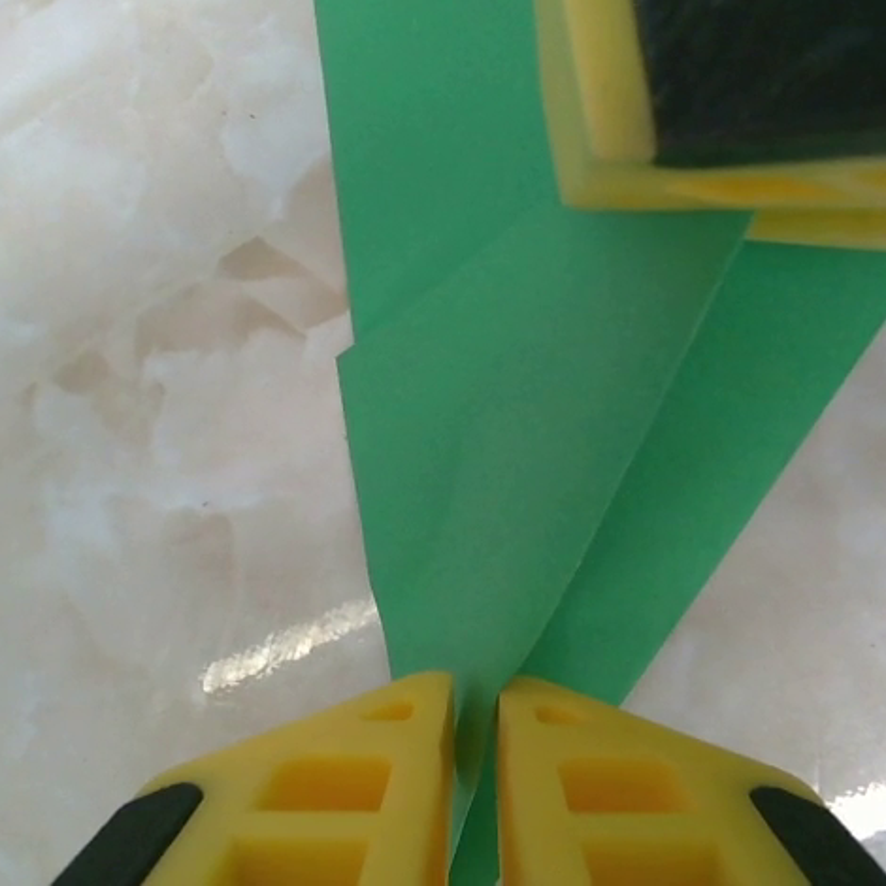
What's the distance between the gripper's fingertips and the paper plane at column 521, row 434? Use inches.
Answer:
The gap is 1.6 in.
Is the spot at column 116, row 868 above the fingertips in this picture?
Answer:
No.
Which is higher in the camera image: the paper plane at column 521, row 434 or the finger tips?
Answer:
In the camera image, the paper plane at column 521, row 434 appears higher than the finger tips.
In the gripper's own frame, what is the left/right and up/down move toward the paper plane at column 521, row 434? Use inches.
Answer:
It's 0.3 in right and 0.9 in up.
